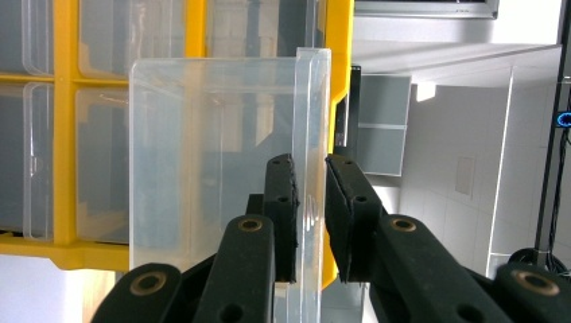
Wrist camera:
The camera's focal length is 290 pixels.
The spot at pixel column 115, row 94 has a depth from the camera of 0.7 feet.
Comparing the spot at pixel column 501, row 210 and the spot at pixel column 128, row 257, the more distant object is the spot at pixel column 501, row 210.
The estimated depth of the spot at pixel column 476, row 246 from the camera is 7.1 feet.
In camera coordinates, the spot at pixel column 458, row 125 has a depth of 6.9 feet.
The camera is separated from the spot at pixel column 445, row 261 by 0.2 feet.
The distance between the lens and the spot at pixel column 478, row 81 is 6.1 feet.
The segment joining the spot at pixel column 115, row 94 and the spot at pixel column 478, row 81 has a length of 7.1 feet.
